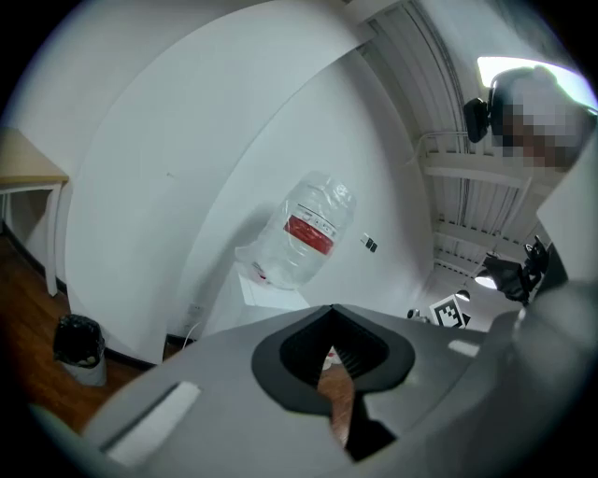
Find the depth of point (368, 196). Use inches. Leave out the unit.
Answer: 45.5
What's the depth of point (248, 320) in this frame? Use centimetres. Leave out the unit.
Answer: 37.2
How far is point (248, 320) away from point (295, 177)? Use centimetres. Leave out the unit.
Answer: 73.2
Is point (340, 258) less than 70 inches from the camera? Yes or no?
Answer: Yes.
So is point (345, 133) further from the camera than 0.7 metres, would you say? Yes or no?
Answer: Yes.
